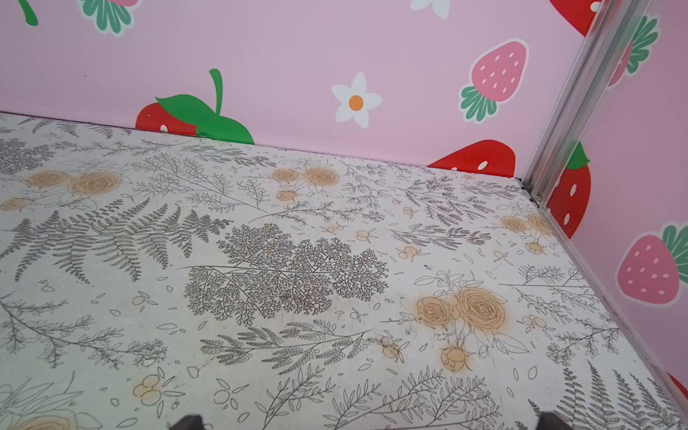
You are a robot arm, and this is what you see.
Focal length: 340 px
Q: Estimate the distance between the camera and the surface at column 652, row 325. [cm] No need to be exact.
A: Roughly 29cm from the viewpoint.
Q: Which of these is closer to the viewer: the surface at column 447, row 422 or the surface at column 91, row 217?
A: The surface at column 447, row 422 is closer.
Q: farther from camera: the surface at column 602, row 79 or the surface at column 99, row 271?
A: Looks like the surface at column 602, row 79.
